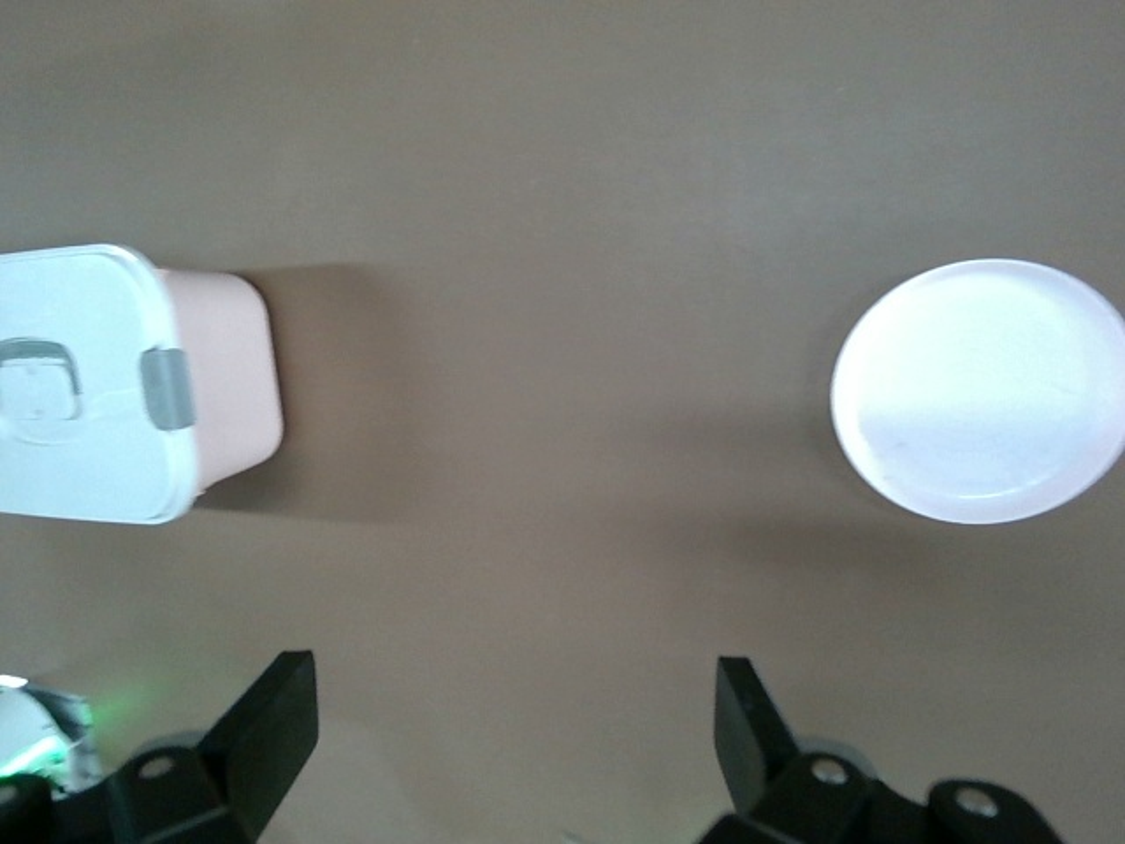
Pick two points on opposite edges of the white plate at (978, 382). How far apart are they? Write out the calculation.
Physical span: about 18.3 cm
Edges: (978, 261), (978, 523)
Apparent span = 523 - 261 = 262 px
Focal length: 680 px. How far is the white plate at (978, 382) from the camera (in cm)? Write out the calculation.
Distance = focal length * physical span / apparent span = 680 * 18.3 / 262 = 47.5 cm
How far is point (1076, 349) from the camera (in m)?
0.447
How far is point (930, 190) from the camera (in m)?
0.466
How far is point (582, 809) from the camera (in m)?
0.668
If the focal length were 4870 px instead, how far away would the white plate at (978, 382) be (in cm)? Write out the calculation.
Distance = focal length * physical span / apparent span = 4870 * 18.3 / 262 = 340.2 cm
